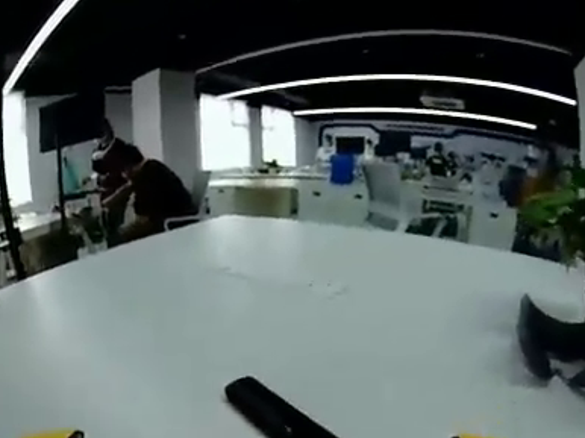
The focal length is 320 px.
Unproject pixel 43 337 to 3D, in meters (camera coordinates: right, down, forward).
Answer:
(-0.391, 0.166, 0.362)

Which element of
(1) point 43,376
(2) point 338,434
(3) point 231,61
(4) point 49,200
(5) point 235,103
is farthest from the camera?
(5) point 235,103

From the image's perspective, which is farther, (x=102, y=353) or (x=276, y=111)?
(x=276, y=111)

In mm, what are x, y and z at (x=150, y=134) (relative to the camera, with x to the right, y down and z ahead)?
(-1745, -1148, 3685)

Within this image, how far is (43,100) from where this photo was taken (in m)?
3.07

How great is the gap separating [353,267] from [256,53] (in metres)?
3.88

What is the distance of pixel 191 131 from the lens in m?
4.03

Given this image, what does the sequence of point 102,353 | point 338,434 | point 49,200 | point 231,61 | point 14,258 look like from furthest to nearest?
point 231,61 → point 49,200 → point 14,258 → point 102,353 → point 338,434

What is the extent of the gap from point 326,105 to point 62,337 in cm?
612.9

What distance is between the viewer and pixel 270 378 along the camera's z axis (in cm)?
31.4

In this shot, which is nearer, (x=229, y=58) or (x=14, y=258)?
(x=14, y=258)

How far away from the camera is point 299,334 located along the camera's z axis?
409 mm

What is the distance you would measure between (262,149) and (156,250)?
5059 millimetres

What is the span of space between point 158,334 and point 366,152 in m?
5.54

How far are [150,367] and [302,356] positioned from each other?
0.609ft

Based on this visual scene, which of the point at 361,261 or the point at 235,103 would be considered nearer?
the point at 361,261

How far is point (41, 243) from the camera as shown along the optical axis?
1.70 metres

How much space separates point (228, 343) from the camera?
1.256ft

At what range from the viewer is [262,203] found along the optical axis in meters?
3.34

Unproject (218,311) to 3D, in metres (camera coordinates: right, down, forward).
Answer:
(-0.115, 0.143, 0.473)

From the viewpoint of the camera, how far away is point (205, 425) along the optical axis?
23.7cm

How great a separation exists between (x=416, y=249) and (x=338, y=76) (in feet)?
15.27

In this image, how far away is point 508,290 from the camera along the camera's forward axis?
1.836ft
